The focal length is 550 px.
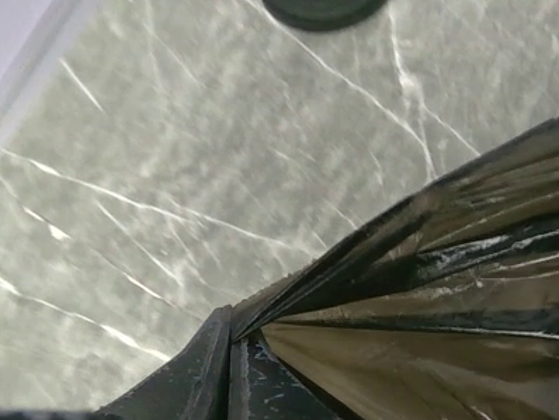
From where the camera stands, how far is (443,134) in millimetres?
402

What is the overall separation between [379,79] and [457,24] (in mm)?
69

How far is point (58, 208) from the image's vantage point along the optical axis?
440 millimetres

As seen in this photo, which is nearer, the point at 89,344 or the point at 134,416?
the point at 134,416

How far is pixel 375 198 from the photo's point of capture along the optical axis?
397 millimetres

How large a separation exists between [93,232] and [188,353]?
1.143ft

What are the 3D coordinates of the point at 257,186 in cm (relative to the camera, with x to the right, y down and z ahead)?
(-1.7, -1.7, 41.5)

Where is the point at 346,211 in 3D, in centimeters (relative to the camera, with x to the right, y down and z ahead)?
(4.7, 0.2, 39.8)

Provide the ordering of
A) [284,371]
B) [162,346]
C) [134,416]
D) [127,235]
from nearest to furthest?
[134,416] < [284,371] < [162,346] < [127,235]

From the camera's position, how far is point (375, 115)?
41.4 cm

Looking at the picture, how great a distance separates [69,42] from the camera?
18.99 inches

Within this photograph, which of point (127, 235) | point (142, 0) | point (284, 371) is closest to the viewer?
point (284, 371)

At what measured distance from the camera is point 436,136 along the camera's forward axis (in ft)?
1.318

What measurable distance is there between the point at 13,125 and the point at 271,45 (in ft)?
0.760

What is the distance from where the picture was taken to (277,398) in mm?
84

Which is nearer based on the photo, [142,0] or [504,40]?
[504,40]

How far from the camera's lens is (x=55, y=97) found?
18.49 inches

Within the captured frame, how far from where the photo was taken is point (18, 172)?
17.97 inches

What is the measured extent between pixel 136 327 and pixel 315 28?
26.6 cm

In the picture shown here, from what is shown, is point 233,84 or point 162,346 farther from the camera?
point 233,84

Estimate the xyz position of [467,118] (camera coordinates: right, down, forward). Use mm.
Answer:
(133, -64, 402)

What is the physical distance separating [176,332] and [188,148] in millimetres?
143

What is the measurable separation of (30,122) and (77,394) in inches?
9.16
